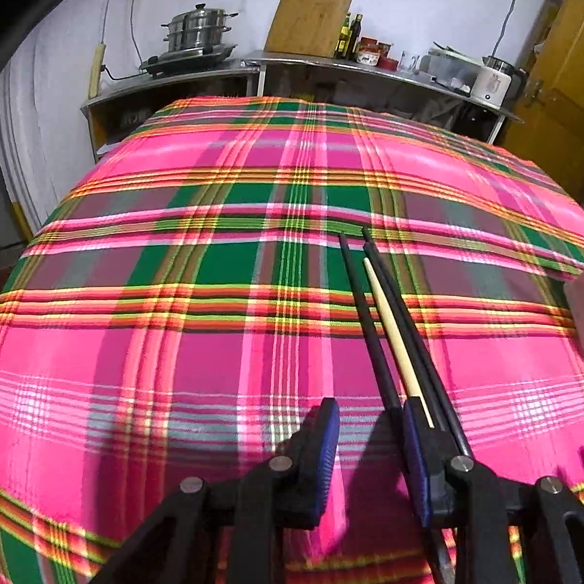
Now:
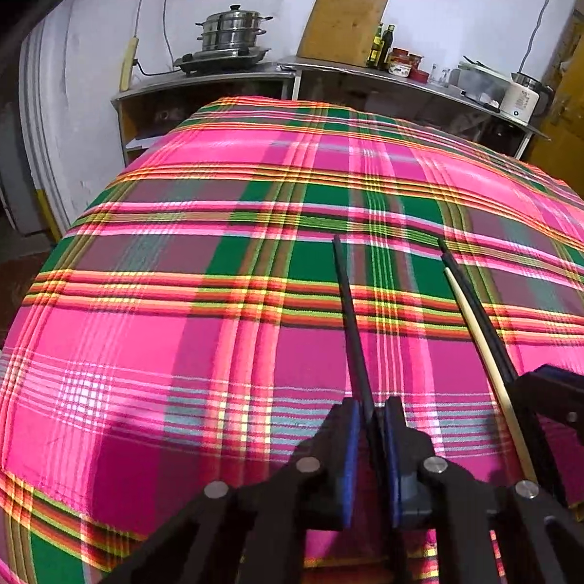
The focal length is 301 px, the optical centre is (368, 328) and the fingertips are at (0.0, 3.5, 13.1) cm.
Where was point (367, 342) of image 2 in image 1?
[264, 344]
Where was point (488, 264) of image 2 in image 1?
[420, 251]
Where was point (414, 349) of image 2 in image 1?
[314, 349]
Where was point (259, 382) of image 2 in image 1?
[161, 388]
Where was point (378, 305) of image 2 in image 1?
[280, 304]
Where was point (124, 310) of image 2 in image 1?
[60, 325]
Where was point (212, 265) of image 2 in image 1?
[133, 276]
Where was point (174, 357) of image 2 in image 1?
[94, 367]
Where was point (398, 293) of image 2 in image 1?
[303, 290]
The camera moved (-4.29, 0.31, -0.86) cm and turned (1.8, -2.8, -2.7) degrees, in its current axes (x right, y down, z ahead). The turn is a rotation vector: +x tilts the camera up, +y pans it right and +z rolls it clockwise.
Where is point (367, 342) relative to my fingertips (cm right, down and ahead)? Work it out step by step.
In image 1: (264, 344)
Lens distortion: small
Corrected for the turn = (264, 344) rotated by (-1.8, 2.8, 2.7) degrees = (279, 349)
Parallax in x = 279 - 367 = -88 px
Pixels from centre = 279 - 368 = -89 px
Depth = (focal length * move right - pixels from centre * move ahead) / parallax = (301 * (-4.29) - (-89) * (-0.86)) / (-88) = (-1291.29 - 76.54) / (-88) = -1367.83 / (-88) = 15.5 cm
Right of the camera = (x - centre x) * depth / focal length = (367 - 368) * 15.5 / 301 = -0.1 cm
Down from the camera = (y - centre y) * depth / focal length = (342 - 328) * 15.5 / 301 = 0.7 cm
Offset = (right, down, depth) - fingertips = (-0.1, 0.7, 15.5) - (0.0, 3.5, 13.1) = (-0.1, -2.8, 2.4) cm
Would closing now pinch that exact spot? no
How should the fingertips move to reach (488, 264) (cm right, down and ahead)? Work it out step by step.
In image 1: (420, 251)
Lens distortion: too large to triangulate
Depth by eye: about 21.2 cm
Right of the camera: about 9.1 cm
Down from the camera: about -4.9 cm
Offset = (right, down, depth) - fingertips = (9.1, -4.9, 21.2) - (0.0, 3.5, 13.1) = (9.1, -8.4, 8.1) cm
Would closing now pinch that exact spot? no
